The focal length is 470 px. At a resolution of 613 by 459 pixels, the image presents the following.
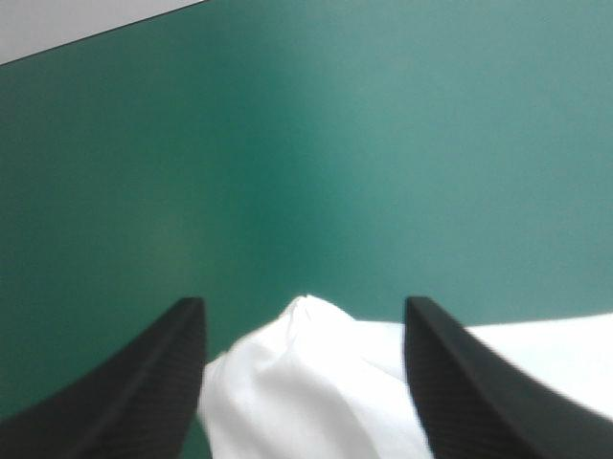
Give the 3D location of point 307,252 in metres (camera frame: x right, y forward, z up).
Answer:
(0.003, 0.240, -0.024)

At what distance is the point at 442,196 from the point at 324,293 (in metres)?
0.076

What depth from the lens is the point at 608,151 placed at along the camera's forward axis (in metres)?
0.228

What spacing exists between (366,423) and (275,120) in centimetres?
17.0

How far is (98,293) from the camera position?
0.845ft

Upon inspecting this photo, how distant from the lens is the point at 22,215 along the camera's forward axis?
293 millimetres

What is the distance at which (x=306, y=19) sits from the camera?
12.22 inches

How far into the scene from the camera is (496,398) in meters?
0.074

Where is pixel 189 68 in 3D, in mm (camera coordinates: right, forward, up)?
(-75, 316, 92)

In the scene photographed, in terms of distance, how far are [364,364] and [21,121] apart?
282 mm

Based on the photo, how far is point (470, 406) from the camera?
0.257 feet

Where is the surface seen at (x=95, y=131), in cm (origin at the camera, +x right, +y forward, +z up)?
(-13.5, 31.0, 4.9)

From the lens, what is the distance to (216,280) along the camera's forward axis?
9.64 inches

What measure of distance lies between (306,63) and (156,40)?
0.115 meters

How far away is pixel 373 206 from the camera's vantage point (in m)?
0.243

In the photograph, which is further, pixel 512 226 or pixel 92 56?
pixel 92 56

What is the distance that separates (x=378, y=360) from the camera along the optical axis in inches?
8.22

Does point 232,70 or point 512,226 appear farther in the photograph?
point 232,70

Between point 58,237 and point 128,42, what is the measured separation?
0.150m

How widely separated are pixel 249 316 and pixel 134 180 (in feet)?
0.379
